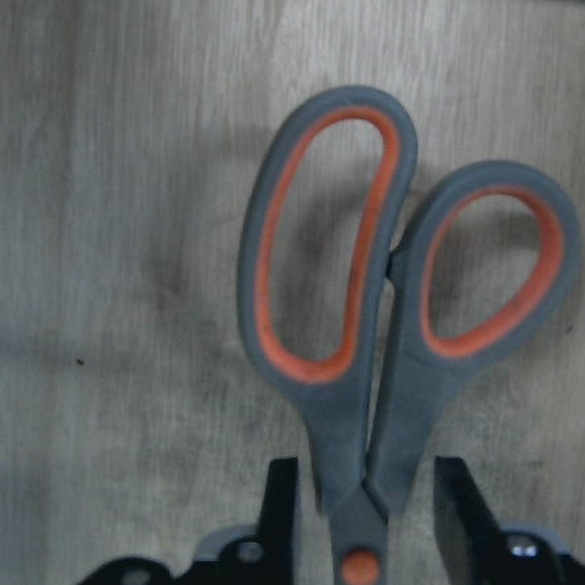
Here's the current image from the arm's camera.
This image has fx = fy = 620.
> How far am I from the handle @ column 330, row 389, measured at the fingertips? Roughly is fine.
3 centimeters
